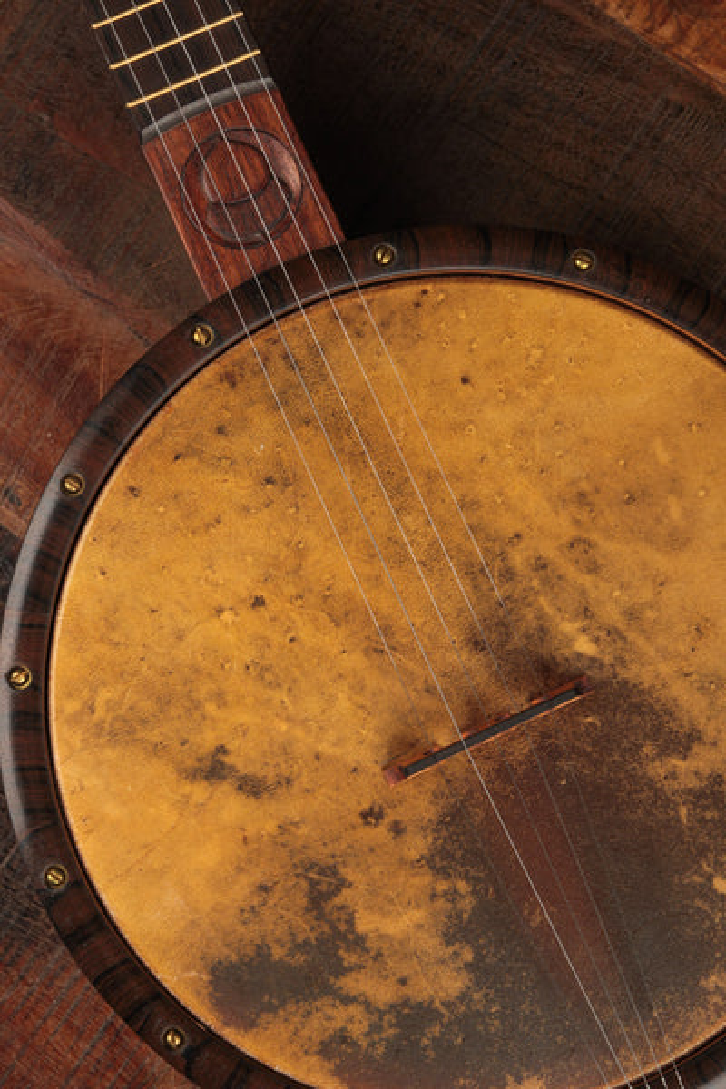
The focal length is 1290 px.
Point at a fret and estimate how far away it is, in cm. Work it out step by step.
Position in the image: (193, 78)
Endpoints: (126, 106), (258, 51)
Size in the image = sqrt((258 - 126)^2 + (106 - 51)^2) = 143 px
True size: about 5.0 cm
Depth = focal length * true size / size in the image = 1290 * 5.0 / 143 = 45.1 cm
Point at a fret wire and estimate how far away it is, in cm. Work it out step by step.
Position in the image: (175, 40)
Endpoints: (109, 68), (242, 15)
Size in the image = sqrt((242 - 109)^2 + (68 - 15)^2) = 143 px
True size: about 5.0 cm
Depth = focal length * true size / size in the image = 1290 * 5.0 / 143 = 45.1 cm
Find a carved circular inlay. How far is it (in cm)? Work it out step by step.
Position in the image: (240, 187)
Endpoints: (182, 189), (302, 186)
Size in the image = sqrt((302 - 182)^2 + (189 - 186)^2) = 120 px
True size: about 4.2 cm
Depth = focal length * true size / size in the image = 1290 * 4.2 / 120 = 45.1 cm
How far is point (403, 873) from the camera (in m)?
0.444
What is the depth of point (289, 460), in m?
0.440
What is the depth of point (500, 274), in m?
0.439
